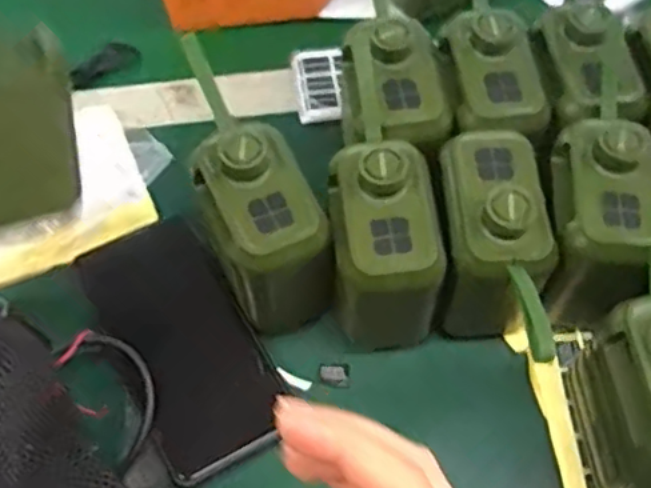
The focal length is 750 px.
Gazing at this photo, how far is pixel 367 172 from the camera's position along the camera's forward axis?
1.258 ft

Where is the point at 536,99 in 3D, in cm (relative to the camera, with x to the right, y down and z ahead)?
(11.8, -8.0, 41.9)

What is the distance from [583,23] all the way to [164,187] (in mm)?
276

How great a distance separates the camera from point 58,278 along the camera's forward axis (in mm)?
466

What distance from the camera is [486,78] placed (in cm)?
43.5

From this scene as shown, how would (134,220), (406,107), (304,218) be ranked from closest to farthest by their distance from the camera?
(304,218), (406,107), (134,220)

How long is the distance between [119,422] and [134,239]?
0.122 meters

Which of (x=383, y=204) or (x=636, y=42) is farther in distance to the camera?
(x=636, y=42)

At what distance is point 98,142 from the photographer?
514mm

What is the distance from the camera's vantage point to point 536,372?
42.7cm

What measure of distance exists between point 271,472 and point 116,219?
19.3 cm

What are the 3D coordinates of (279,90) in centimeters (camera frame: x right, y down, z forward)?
(-3.2, -10.9, 54.8)

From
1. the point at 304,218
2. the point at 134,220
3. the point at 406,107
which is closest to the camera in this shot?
the point at 304,218

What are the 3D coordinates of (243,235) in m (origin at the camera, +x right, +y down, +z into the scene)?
(-0.041, -0.004, 0.384)

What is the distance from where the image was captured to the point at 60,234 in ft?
1.563

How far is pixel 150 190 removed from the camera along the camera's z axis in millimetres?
500

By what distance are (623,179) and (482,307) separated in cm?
10.4

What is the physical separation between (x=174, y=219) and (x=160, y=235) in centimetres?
1.4

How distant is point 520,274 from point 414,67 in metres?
0.143

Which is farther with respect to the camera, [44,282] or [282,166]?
[44,282]

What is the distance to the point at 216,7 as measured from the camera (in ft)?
1.889

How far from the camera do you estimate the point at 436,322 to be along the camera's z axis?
1.424 ft
